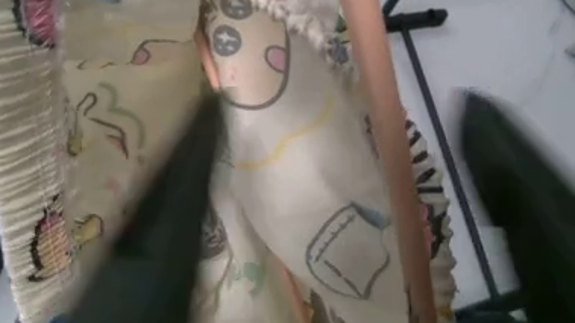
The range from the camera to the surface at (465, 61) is 126 cm.
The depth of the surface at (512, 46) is 130 cm.
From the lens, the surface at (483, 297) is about 112 cm away.
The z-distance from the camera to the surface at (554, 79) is 130 cm.
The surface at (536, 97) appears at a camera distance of 128 cm.
